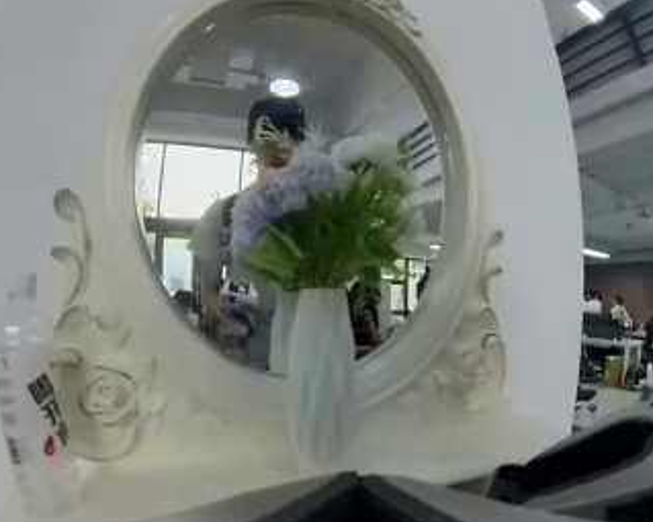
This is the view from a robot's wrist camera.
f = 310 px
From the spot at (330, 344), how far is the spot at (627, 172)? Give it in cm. 440.8
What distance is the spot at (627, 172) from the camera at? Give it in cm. 269.6
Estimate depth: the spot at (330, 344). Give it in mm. 288
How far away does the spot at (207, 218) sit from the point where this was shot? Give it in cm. 38.0
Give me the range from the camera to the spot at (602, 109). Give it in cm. 192.0
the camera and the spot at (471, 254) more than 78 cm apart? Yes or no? No
